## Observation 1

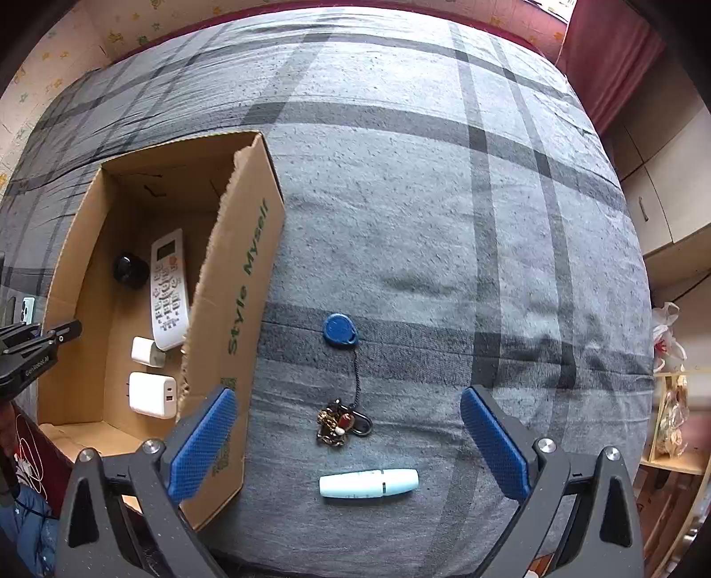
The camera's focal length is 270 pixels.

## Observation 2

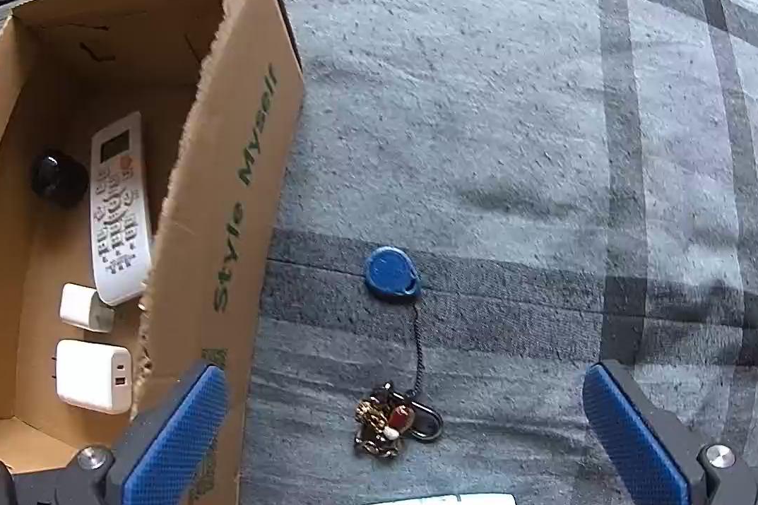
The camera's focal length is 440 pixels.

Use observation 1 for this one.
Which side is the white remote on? left
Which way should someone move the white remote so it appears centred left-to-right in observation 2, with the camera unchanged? right
